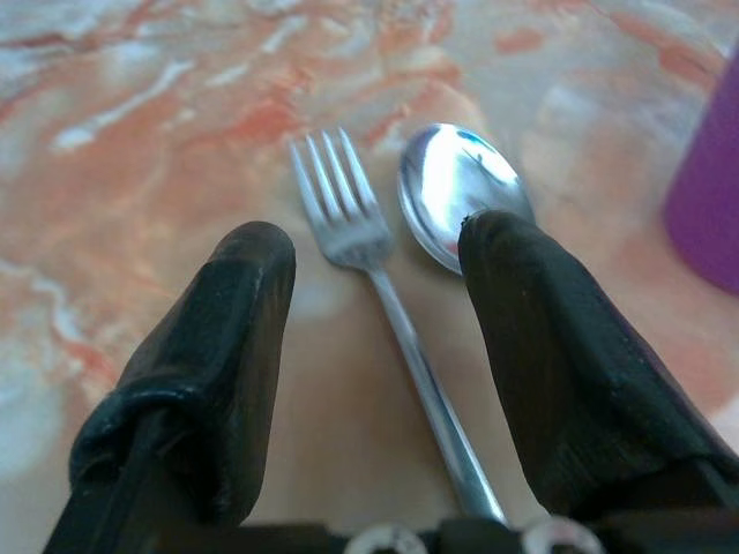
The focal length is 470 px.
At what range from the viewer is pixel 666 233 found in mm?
140

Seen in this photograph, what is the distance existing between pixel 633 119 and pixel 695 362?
0.328 feet

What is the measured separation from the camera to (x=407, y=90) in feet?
0.63

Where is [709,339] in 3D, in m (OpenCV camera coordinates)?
(0.088, 0.017, 0.119)

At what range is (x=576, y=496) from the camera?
0.06m

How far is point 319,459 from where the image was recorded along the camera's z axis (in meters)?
0.10

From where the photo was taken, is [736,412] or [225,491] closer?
[225,491]

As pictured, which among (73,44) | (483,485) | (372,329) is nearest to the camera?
(483,485)

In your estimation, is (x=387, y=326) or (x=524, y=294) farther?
(x=387, y=326)

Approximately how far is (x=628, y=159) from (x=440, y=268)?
0.272ft

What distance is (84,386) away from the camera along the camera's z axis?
0.408ft

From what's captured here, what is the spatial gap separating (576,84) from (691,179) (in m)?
0.08

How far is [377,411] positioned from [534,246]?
5.7 cm

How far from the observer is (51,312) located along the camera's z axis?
0.454 ft

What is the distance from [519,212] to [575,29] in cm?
13.6

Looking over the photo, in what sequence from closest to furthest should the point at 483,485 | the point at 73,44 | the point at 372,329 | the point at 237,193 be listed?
the point at 483,485 < the point at 372,329 < the point at 237,193 < the point at 73,44

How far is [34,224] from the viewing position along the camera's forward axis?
0.16m

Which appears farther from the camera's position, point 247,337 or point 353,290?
point 353,290

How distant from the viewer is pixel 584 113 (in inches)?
6.97

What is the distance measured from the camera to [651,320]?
123mm

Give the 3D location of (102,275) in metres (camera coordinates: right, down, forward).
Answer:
(-0.085, 0.000, 0.145)

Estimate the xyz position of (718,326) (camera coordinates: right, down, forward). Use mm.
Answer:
(92, 14, 121)

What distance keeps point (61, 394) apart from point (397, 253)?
0.10 metres
